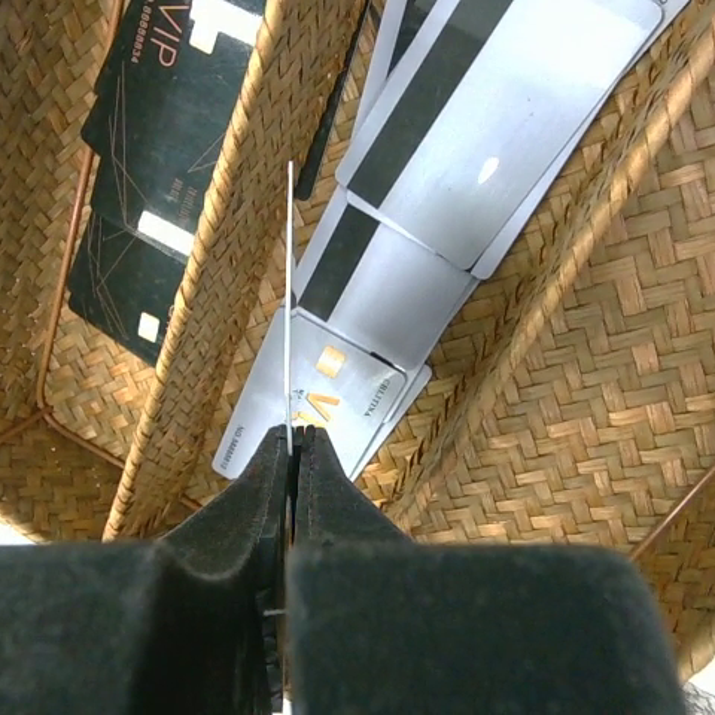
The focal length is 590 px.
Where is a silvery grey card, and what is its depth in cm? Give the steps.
Position in the image: (498, 81)
Endpoints: (417, 34), (566, 144)
Span in pixels = sqrt((566 - 417)**2 + (144 - 34)**2) = 185 px
Actual span ~ 5.4 cm
Depth = focal length * actual span / span in pixels = 590 * 5.4 / 185 = 17.2 cm
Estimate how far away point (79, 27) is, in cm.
18.9
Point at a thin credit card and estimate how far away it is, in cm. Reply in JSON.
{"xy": [346, 391], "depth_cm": 21.9}
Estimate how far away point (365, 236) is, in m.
0.194
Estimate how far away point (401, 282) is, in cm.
19.6
